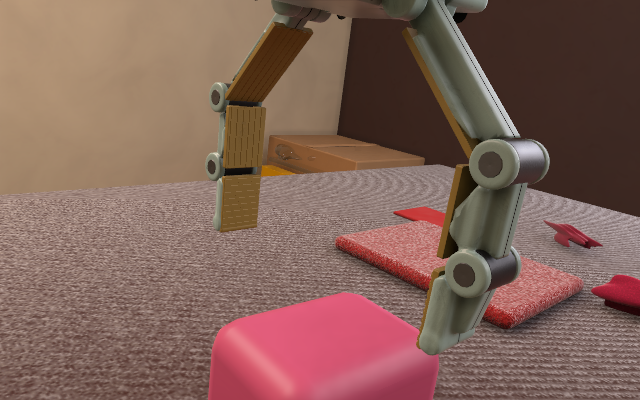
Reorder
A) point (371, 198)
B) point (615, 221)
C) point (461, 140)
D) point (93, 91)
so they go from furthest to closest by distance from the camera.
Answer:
point (93, 91) → point (615, 221) → point (371, 198) → point (461, 140)

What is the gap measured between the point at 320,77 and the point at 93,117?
4.286 feet

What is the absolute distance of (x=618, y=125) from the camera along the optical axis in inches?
79.60

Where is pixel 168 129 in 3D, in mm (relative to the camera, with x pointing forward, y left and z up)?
(2413, 720, 335)

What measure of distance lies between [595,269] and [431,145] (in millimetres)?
1705

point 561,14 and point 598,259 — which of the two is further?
point 561,14

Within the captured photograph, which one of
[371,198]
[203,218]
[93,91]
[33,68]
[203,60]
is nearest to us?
[203,218]

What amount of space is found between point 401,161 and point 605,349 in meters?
1.923

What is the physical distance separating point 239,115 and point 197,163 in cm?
228.8

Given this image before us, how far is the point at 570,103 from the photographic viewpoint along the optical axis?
7.046 ft

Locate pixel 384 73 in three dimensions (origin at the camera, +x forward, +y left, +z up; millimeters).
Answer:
(2865, -364, 714)

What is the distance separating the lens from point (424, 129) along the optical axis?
8.858 ft

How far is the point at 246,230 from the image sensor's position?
3.269 ft

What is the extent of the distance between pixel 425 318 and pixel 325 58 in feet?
9.343

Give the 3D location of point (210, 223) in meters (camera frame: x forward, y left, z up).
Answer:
(1.011, 0.218, -0.047)

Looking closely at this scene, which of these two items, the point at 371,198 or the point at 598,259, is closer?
the point at 598,259

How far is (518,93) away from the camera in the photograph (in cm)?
230.9

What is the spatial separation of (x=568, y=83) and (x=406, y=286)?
67.84 inches

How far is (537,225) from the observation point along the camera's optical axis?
1.308 metres

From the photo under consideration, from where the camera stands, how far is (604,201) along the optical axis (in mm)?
2084

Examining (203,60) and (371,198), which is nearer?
(371,198)

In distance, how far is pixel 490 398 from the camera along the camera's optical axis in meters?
0.559

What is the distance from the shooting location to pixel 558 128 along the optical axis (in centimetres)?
219.3
